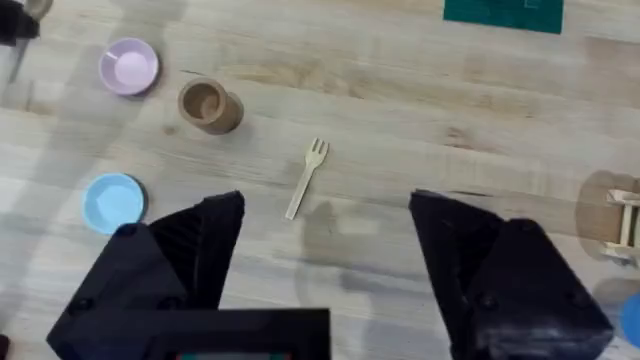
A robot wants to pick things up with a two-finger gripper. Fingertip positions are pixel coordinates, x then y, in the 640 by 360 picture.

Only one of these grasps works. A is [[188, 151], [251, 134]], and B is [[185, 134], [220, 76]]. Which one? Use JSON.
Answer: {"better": "B", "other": "misses"}

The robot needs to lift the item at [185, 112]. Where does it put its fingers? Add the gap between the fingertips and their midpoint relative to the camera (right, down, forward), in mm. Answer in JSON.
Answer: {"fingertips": [[189, 132], [231, 86]], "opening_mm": 79, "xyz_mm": [-144, -83, 463]}

